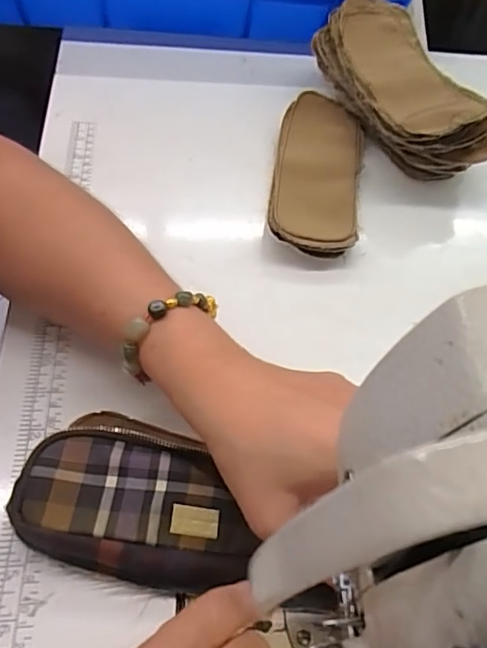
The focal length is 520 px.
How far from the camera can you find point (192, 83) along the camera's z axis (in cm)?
53.9

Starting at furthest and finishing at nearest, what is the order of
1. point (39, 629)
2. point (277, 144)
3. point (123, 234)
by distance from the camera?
1. point (277, 144)
2. point (123, 234)
3. point (39, 629)

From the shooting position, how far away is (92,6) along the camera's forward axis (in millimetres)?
559

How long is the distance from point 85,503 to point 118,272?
12.6 centimetres

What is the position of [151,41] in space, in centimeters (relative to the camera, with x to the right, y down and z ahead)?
(-9.9, -30.4, 57.2)

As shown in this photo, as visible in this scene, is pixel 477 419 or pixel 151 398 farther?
pixel 151 398

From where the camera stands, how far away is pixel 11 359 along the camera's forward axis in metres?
0.338

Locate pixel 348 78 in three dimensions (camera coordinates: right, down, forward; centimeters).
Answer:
(9.7, -22.5, 48.4)

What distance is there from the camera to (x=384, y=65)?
0.478 m

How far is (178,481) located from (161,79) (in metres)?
0.422

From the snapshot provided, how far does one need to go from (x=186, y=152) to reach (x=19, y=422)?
0.968ft

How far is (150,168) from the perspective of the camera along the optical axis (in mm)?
490

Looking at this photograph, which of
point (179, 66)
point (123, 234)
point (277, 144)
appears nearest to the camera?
point (123, 234)

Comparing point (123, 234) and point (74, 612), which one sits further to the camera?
point (123, 234)

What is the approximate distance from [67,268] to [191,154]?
23.3 cm

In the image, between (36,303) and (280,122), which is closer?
(36,303)

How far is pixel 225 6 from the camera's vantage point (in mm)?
564

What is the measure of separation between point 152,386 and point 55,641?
0.483 ft

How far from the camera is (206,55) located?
1.860 feet

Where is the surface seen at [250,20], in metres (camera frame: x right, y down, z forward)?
(0.008, -0.332, 0.581)

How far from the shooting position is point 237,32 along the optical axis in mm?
591

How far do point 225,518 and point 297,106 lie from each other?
39.1 centimetres

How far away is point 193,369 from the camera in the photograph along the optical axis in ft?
0.875
